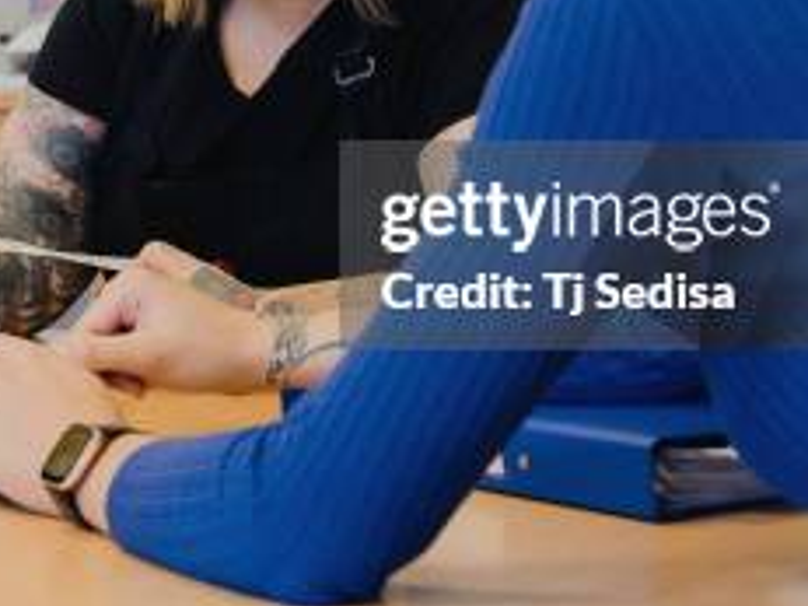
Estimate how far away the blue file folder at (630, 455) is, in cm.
164.1
